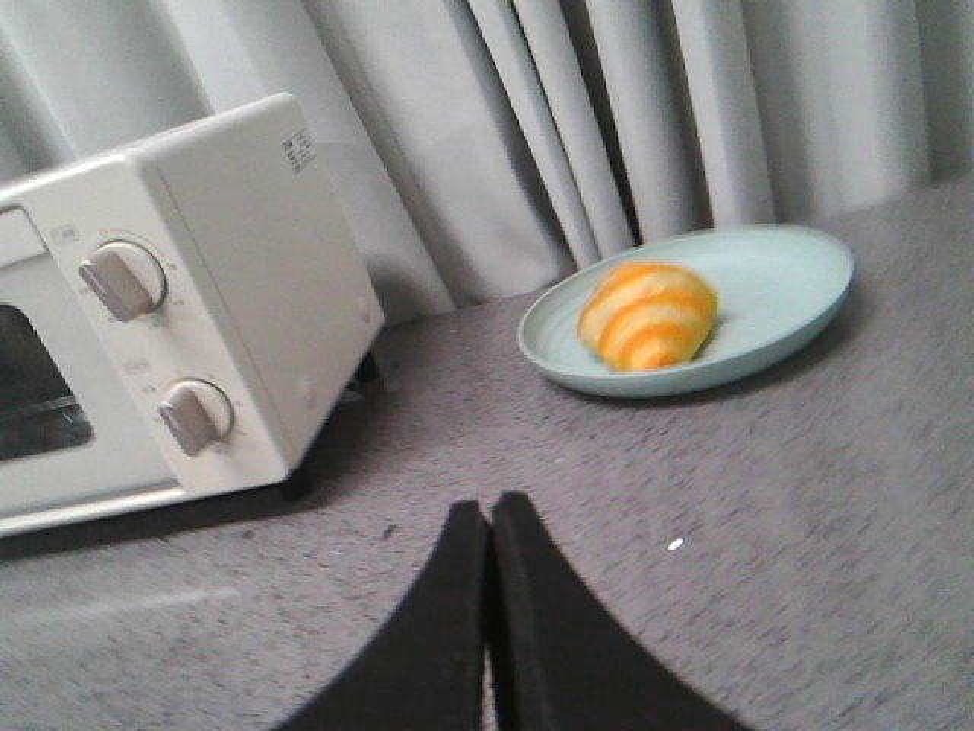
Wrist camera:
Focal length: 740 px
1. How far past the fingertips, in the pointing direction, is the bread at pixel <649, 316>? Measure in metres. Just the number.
0.305
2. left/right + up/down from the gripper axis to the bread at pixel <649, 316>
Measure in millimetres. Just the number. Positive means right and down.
(93, 60)
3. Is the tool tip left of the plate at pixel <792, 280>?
Yes.
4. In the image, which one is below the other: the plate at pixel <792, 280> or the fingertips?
The fingertips.
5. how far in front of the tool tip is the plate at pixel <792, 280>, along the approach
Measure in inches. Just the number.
14.2
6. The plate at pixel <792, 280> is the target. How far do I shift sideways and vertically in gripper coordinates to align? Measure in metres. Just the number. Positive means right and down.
(0.195, 0.055)
